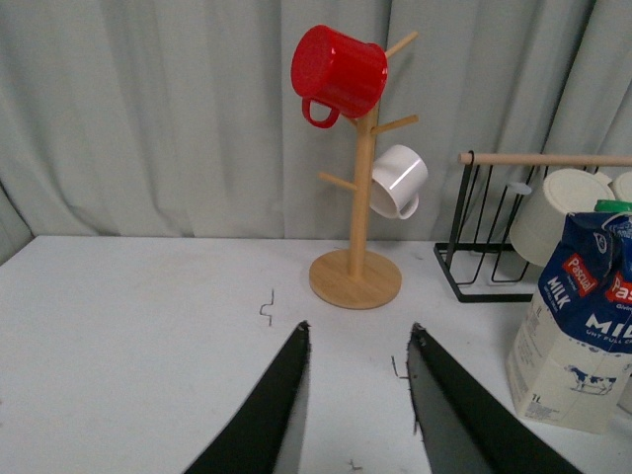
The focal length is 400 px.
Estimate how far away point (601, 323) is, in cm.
28.0
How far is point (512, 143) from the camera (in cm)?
52.9
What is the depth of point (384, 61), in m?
0.38
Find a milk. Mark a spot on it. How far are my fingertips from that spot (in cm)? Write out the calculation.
Where the fingertips would meet: at (350, 326), depth ≈ 10.2 cm
Milk: at (579, 330), depth ≈ 29.4 cm
Forward = object depth - fingertip depth = 29.4 - 10.2 = 19.2 cm
Right of the fingertips ≈ 19.0 cm
Down from the fingertips ≈ 4.4 cm
Straight-line distance = sqrt(forward^2 + right^2 + down^2) = sqrt(19.2^2 + 19.0^2 + 4.4^2) = 27.4 cm
